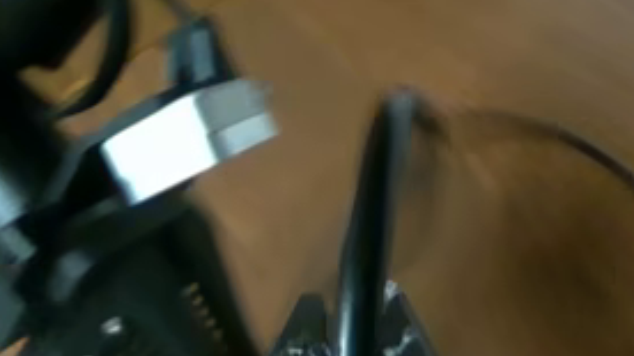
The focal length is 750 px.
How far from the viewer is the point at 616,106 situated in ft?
1.941

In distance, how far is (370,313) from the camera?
84 mm

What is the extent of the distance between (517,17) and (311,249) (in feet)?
0.981

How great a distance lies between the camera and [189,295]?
274 mm

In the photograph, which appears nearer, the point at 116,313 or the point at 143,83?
the point at 116,313

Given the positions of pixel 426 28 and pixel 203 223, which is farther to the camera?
pixel 426 28

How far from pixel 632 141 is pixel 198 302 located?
1.354ft

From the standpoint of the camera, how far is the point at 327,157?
686mm

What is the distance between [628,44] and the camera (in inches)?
24.66

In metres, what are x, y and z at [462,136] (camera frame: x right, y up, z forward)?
(0.125, 0.036, 0.637)

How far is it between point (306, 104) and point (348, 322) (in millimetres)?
669

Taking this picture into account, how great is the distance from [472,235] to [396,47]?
248 millimetres

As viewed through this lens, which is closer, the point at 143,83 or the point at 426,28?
the point at 426,28

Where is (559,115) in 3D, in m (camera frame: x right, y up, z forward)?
(0.200, 0.052, 0.609)

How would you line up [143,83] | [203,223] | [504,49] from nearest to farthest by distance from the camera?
[203,223] → [504,49] → [143,83]

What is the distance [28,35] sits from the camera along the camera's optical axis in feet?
0.903

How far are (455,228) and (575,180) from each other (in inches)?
3.83

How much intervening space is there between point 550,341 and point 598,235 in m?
0.086

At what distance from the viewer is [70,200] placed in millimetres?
259

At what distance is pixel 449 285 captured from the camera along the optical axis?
555 millimetres

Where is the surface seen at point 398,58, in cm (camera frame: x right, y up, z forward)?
(8.2, 12.0, 73.3)

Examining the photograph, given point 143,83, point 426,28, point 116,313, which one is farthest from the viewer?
point 143,83

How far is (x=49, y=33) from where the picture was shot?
0.280 m
